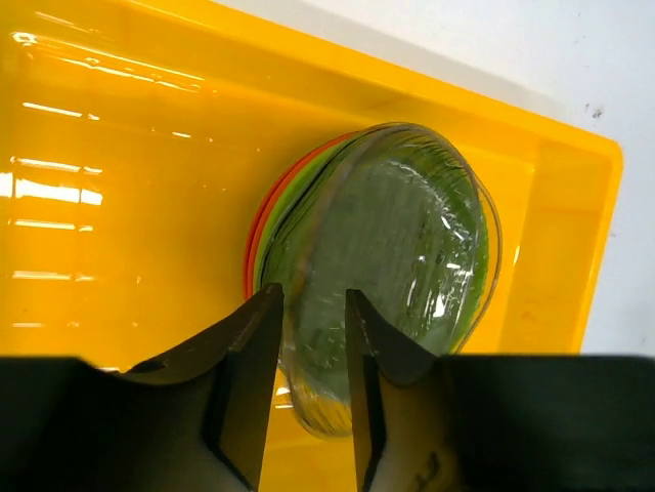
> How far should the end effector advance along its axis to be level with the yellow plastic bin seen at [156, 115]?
Still 0.095 m.
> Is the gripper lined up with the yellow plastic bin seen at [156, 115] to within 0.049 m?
No.
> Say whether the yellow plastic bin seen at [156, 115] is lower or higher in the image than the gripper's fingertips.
The yellow plastic bin seen at [156, 115] is higher in the image.
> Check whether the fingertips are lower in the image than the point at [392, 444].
No.
